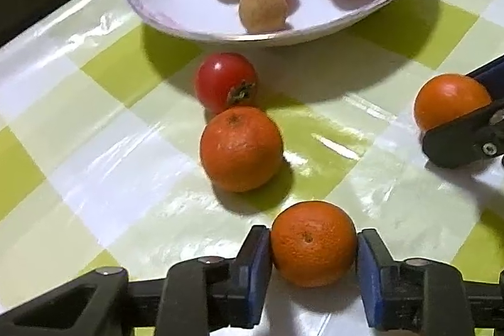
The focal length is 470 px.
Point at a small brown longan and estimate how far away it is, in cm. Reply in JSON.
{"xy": [262, 6], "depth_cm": 22.6}
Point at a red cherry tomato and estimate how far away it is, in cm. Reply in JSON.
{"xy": [227, 77], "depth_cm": 20.1}
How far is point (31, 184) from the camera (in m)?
0.197
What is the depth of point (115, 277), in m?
0.091
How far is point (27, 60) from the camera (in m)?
0.252
